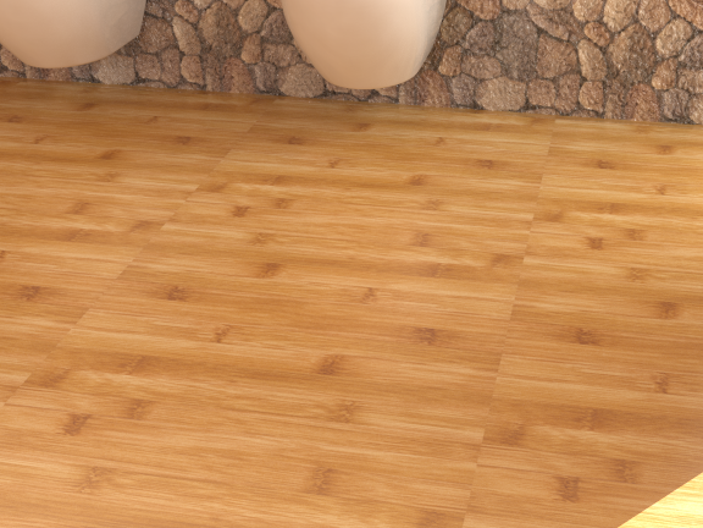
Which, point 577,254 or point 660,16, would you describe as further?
point 660,16

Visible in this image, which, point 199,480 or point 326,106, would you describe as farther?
point 326,106

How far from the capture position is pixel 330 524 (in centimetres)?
164

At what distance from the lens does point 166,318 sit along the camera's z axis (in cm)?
217

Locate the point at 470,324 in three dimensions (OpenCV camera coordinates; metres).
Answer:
(0.23, 0.12, 2.11)

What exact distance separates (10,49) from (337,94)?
0.91 m

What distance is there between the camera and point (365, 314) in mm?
2157

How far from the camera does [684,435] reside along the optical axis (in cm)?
179

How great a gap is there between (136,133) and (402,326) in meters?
1.24

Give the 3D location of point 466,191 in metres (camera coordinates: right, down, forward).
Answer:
(0.28, -0.18, 2.65)

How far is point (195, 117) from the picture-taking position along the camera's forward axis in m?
3.12

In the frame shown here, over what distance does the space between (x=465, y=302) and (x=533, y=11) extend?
43.1 inches

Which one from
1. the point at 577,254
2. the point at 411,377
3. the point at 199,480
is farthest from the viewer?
the point at 577,254

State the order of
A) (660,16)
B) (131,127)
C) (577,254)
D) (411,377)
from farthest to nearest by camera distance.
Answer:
(131,127)
(660,16)
(577,254)
(411,377)

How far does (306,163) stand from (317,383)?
3.24ft

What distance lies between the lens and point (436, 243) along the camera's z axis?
94.9 inches

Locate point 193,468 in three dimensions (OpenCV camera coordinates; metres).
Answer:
(-0.25, 0.33, 1.76)

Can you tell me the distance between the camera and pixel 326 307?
86.1 inches

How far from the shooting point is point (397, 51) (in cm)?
266

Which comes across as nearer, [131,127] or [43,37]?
[43,37]

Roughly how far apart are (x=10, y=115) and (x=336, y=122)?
948 millimetres

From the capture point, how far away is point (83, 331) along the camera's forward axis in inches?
84.0

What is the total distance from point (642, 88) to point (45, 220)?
1.61m
